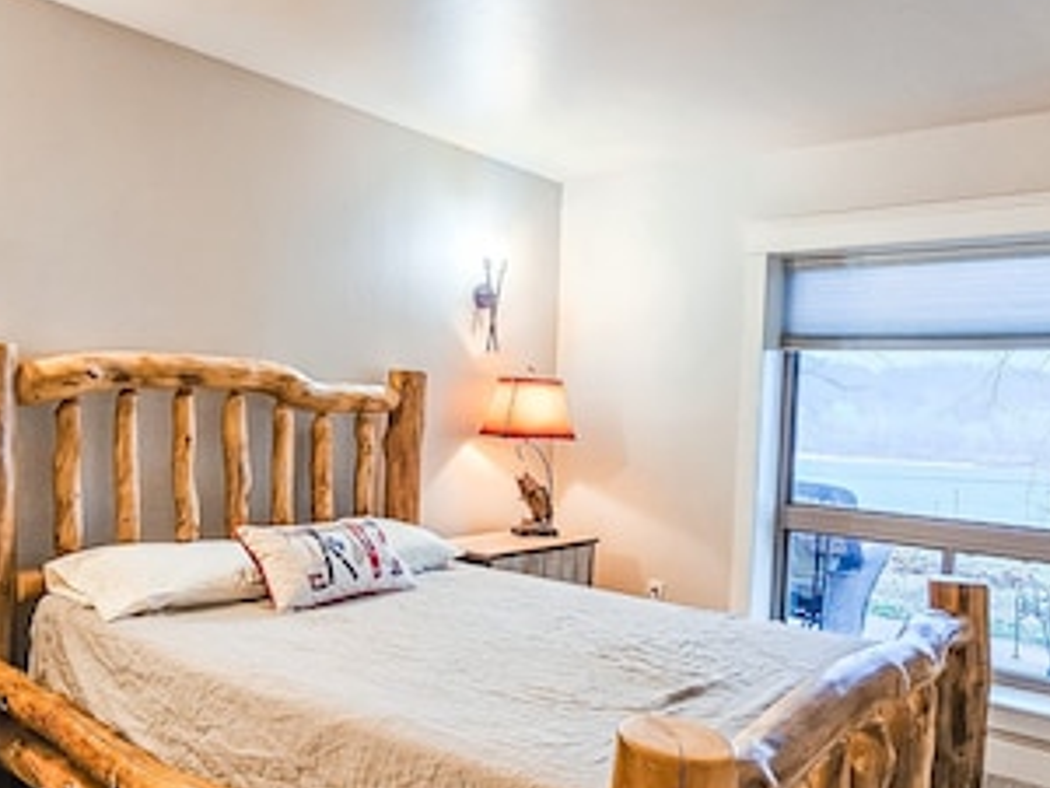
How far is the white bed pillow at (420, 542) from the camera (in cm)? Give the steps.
Edges: (379, 517), (456, 562)
Physical span ≈ 30.2 cm
Apparent span = √((456 − 379)² + (562 − 517)²) = 89 px
Focal length ≈ 970 px
Depth = focal length × physical span / apparent span = 970 × 30.2 / 89 = 329.1 cm
